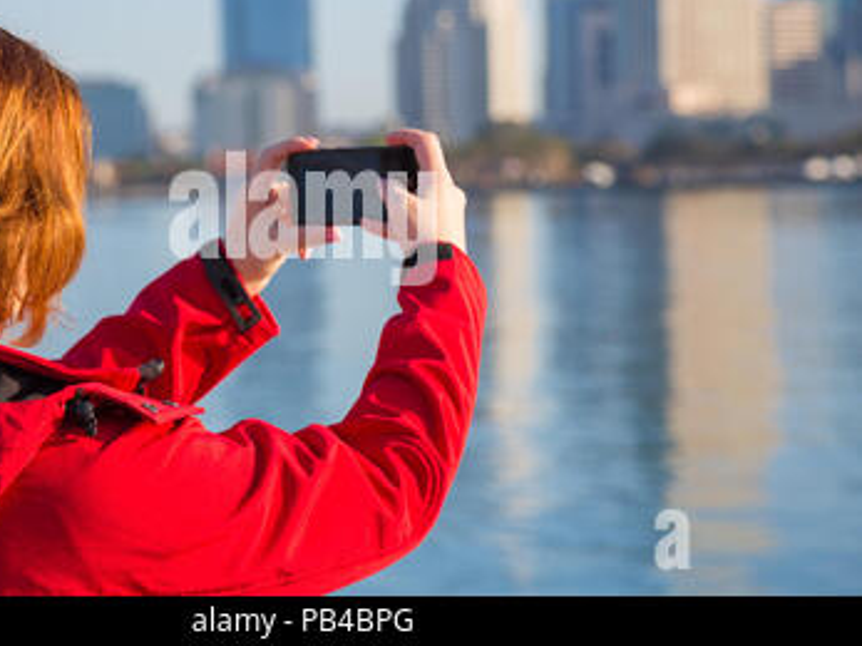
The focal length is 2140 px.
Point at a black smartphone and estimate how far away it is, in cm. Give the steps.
Pixel: (346, 182)
Opposite edges: (296, 195), (418, 165)
Apparent size = sqrt((418 - 296)^2 + (195 - 165)^2) = 126 px
True size: about 11.5 cm
Distance from the camera = focal length * true size / apparent size = 2140 * 11.5 / 126 = 195.3 cm
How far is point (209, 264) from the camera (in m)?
2.10
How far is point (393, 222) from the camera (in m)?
1.87
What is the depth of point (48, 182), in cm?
180.0
